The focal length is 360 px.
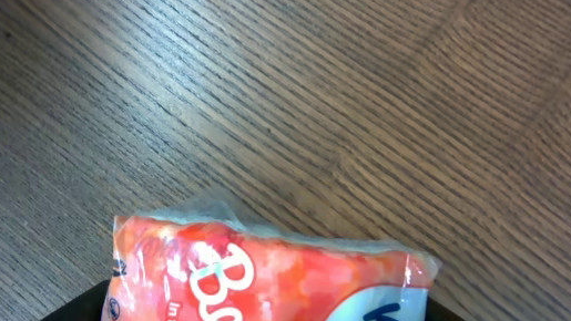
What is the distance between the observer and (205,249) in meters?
0.070

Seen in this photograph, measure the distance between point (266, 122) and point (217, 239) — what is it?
49 millimetres

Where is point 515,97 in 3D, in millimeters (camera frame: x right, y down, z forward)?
(67, -18, 112)

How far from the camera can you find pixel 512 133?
110mm

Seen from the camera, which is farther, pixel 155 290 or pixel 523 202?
pixel 523 202

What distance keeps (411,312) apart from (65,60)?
0.406ft

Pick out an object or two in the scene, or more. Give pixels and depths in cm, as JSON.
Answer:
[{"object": "tissue packet", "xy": [269, 299], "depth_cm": 6.8}]

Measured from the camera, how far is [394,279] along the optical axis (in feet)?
0.243

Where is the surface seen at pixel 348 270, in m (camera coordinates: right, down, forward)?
(0.012, 0.022, 0.072)

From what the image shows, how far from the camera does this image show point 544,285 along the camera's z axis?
10.5cm

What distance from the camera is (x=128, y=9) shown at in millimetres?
116

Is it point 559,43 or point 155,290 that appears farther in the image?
point 559,43

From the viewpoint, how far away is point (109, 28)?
11.5 centimetres

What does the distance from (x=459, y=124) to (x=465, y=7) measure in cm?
3.7

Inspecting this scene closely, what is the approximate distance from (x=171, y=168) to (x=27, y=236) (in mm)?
51

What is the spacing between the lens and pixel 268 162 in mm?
109

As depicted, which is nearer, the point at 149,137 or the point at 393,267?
the point at 393,267

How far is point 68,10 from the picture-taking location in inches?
4.55
